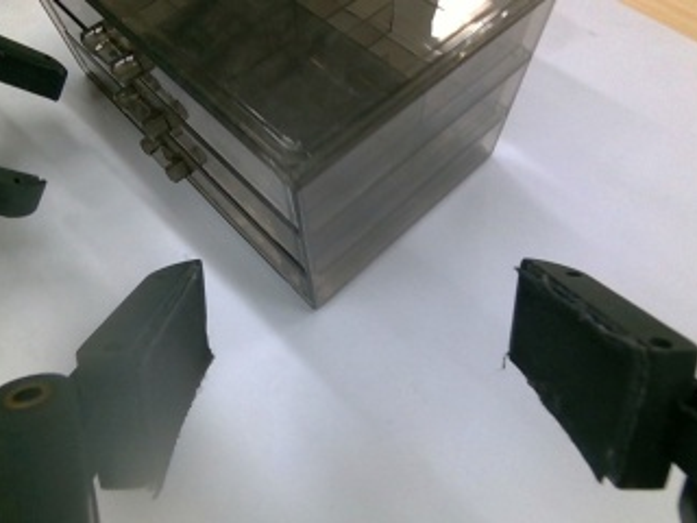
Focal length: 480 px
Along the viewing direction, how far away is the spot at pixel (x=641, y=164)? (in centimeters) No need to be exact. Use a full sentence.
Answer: From where the picture was taken, the spot at pixel (x=641, y=164) is about 26 centimetres away.
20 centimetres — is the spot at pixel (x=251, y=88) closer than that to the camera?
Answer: Yes
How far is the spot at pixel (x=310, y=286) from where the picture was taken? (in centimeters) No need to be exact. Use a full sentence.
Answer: In camera coordinates, the spot at pixel (x=310, y=286) has a depth of 21 centimetres.
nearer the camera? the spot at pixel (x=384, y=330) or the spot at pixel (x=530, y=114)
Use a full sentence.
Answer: In the depth comparison of the spot at pixel (x=384, y=330) and the spot at pixel (x=530, y=114), the closer one is the spot at pixel (x=384, y=330).
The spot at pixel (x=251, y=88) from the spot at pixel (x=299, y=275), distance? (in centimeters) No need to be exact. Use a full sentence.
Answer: The actual distance between the spot at pixel (x=251, y=88) and the spot at pixel (x=299, y=275) is close to 8 centimetres.
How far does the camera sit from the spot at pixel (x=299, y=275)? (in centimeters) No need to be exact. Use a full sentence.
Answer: The camera is separated from the spot at pixel (x=299, y=275) by 21 centimetres.
